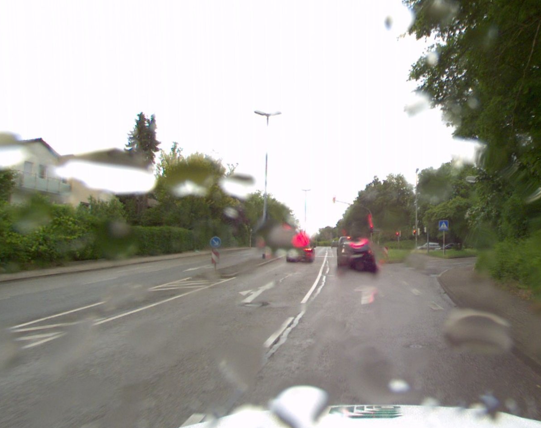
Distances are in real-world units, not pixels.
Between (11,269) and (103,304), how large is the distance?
452 inches

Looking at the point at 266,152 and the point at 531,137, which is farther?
the point at 266,152

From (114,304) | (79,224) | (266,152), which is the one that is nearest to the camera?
(114,304)

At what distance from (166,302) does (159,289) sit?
317cm

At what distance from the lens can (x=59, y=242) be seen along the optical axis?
81.1 ft

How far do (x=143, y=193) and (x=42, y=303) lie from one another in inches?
1561

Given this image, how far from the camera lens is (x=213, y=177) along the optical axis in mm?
51459

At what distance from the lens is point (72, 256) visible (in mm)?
25857

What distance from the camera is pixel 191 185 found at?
4859 centimetres

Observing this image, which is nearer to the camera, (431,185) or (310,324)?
(310,324)

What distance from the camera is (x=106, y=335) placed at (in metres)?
7.70

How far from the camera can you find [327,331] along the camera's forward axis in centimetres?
745

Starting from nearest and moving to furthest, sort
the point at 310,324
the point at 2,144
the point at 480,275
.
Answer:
the point at 310,324
the point at 480,275
the point at 2,144

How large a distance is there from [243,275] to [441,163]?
2468 inches

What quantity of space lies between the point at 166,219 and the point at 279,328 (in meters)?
40.3

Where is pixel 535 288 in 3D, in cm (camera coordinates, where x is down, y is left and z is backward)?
(193, -705, -1038)

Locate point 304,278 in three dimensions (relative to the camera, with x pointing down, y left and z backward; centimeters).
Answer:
(266, -153, -1801)

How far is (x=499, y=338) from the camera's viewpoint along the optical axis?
5.99m

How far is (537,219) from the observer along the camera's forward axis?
13.2 metres

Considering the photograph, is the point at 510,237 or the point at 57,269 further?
the point at 57,269

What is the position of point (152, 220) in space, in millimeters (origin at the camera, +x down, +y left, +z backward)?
(838, 11437, -48598)

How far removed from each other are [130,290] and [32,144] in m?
32.2

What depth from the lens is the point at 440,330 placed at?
23.5 ft
